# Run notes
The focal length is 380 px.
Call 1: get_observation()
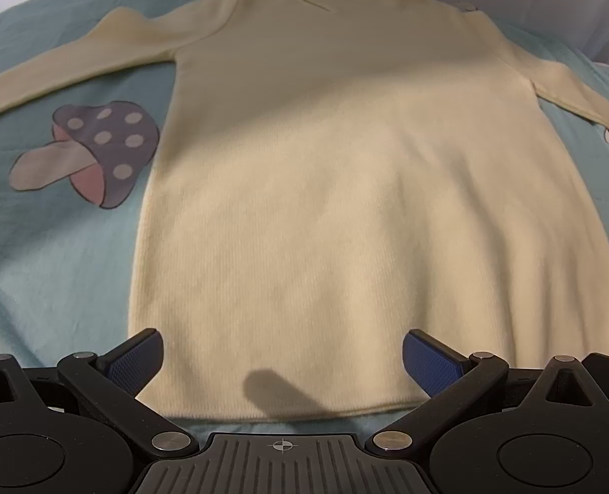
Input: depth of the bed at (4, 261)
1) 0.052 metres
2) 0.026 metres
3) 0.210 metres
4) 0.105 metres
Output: 3)
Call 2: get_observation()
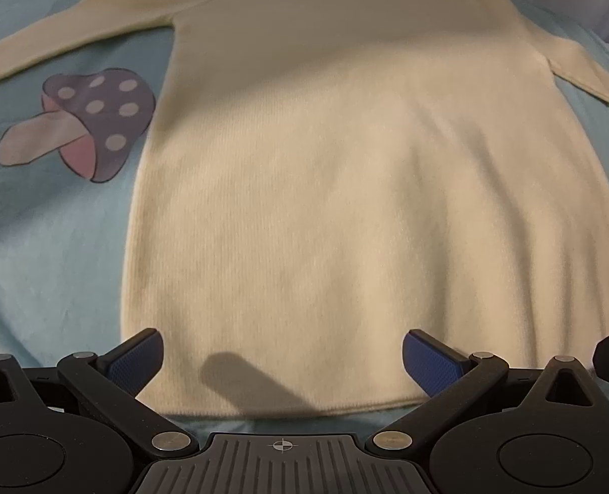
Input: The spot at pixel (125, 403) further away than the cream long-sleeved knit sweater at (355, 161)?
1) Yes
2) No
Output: 2)
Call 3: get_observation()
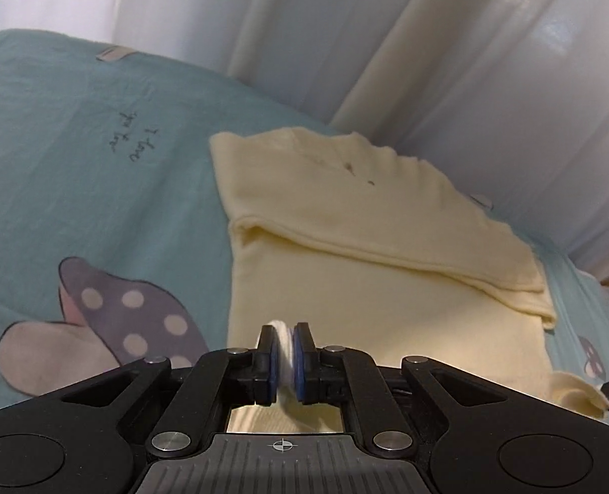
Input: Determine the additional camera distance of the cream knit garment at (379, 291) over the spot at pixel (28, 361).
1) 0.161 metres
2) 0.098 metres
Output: 1)
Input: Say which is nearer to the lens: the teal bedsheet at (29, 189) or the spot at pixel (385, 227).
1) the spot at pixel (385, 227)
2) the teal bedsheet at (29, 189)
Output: 2)
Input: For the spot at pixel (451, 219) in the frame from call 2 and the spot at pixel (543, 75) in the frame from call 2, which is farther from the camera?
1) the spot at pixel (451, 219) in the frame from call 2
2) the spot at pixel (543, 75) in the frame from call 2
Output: 2)
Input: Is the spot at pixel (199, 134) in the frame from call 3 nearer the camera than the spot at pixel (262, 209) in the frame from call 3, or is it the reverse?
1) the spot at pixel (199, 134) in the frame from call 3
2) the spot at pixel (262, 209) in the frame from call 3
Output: 2)
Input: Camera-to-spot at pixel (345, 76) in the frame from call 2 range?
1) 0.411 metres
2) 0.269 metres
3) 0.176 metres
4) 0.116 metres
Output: 2)
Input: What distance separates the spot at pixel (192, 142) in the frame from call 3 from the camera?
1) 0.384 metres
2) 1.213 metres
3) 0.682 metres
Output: 1)
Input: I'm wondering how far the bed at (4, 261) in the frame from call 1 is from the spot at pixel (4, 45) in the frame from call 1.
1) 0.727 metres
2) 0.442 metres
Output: 2)
